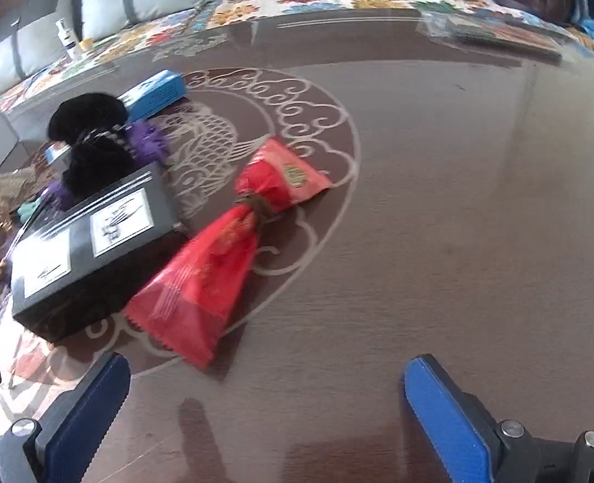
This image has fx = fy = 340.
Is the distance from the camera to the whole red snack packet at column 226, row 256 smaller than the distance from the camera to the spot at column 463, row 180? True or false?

true

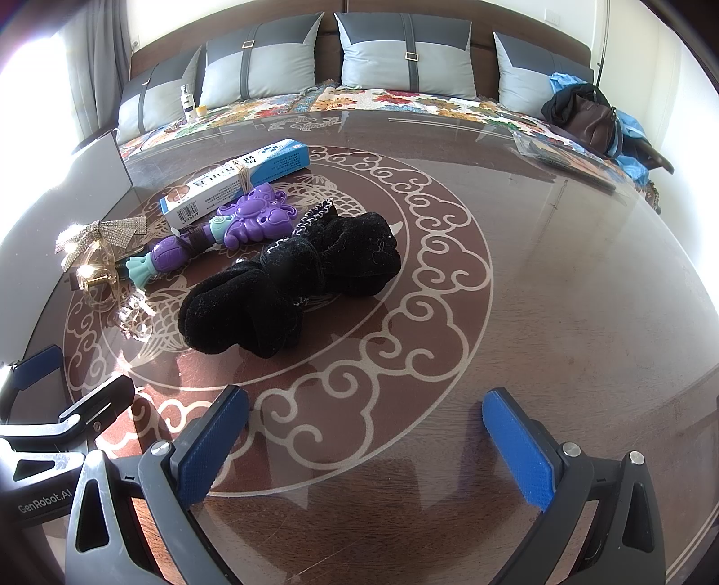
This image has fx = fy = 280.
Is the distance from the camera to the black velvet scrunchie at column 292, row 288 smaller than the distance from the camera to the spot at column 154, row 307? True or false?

true

